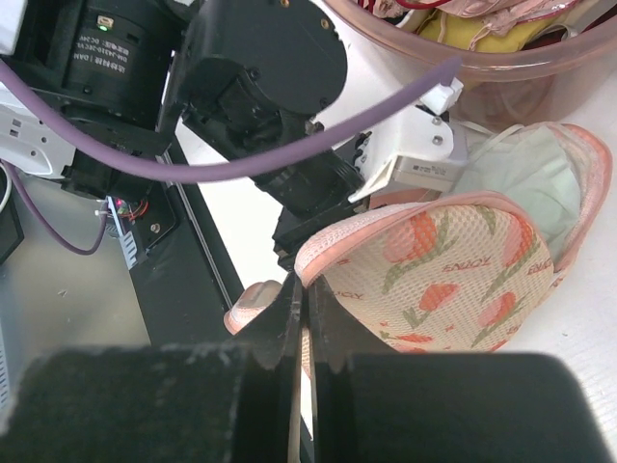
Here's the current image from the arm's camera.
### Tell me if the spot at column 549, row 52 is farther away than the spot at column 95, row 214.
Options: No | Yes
No

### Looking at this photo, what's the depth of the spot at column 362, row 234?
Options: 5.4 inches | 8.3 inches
5.4 inches

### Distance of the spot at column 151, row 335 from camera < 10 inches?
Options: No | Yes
No

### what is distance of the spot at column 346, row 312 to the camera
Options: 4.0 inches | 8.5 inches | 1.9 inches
4.0 inches

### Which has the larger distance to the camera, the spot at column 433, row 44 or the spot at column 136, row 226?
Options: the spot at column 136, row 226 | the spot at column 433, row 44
the spot at column 136, row 226

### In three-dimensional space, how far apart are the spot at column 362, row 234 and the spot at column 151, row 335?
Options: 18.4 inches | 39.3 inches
18.4 inches

